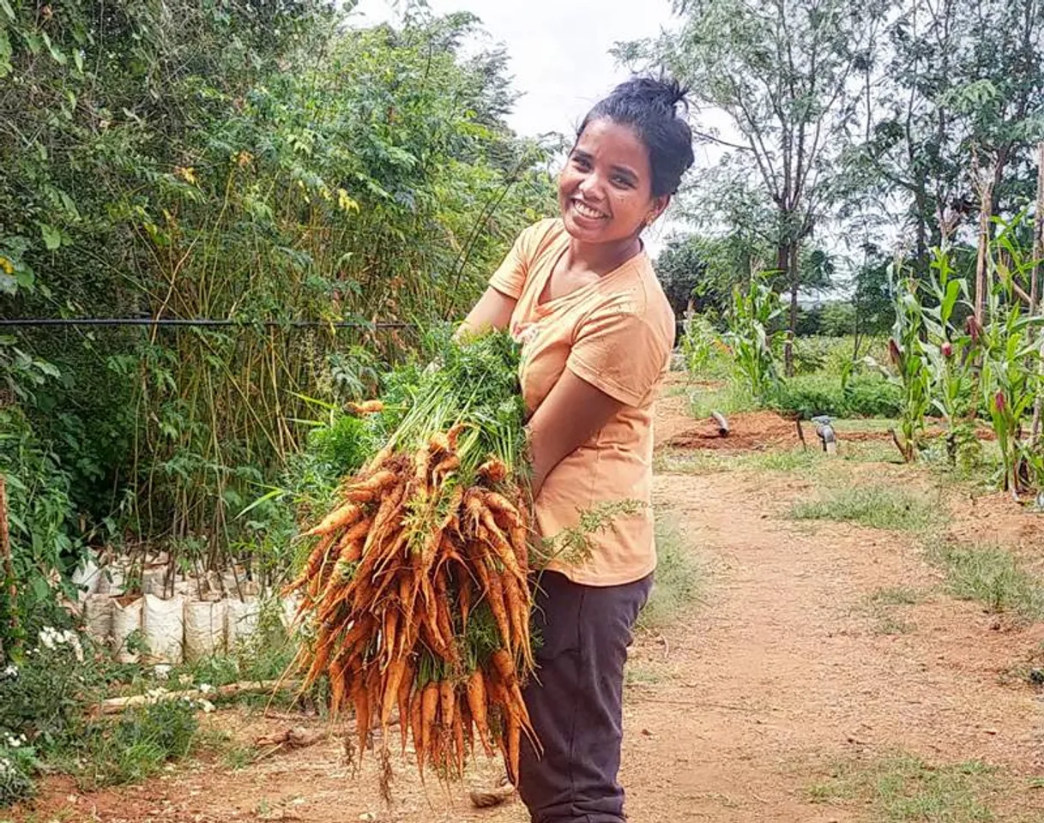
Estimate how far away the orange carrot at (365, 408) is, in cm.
180.5
